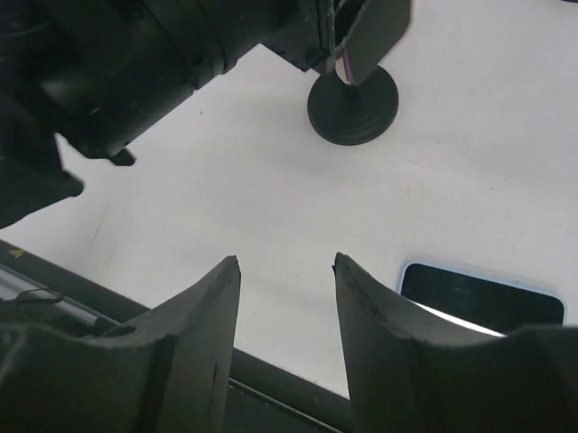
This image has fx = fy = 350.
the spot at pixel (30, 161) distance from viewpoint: 13.9 centimeters
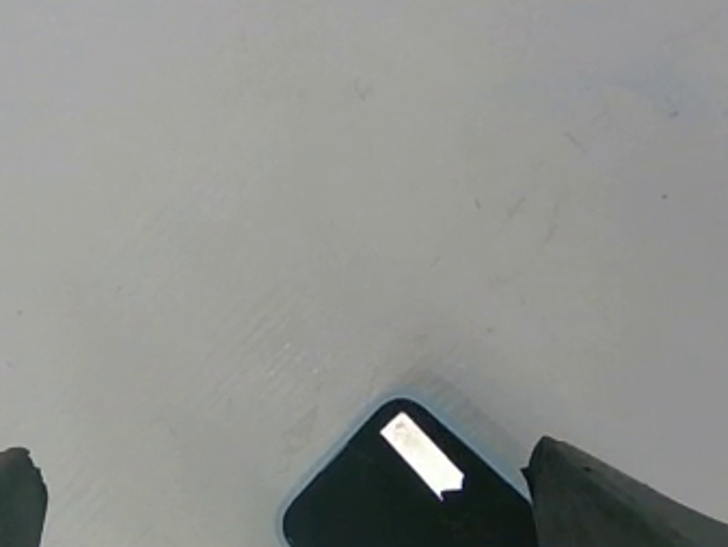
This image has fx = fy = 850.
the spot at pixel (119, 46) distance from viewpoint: 37.0 centimeters
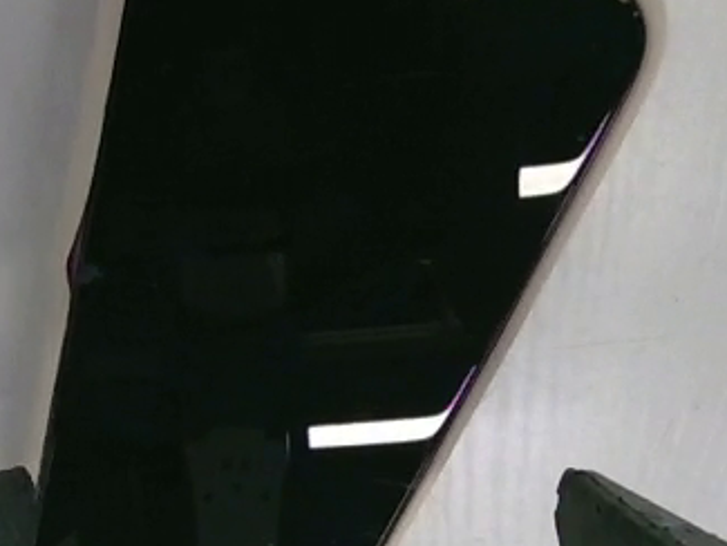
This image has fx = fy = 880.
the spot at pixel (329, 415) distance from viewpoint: 16.2 centimeters
